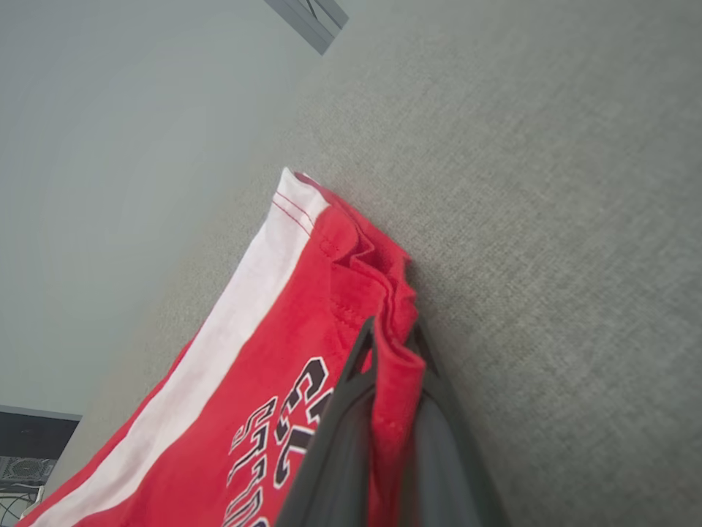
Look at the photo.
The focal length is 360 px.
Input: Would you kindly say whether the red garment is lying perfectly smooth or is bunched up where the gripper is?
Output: It is bunched up where the gripper is.
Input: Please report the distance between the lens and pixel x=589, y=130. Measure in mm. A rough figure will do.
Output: Approx. 98 mm.
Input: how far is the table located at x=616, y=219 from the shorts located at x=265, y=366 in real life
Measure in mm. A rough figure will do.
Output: Approx. 133 mm.
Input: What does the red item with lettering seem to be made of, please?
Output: Soft fabric
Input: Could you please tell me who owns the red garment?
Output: I'm sorry, but the photo doesn't show who owns the red garment.
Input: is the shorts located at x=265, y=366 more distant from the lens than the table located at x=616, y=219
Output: Yes.
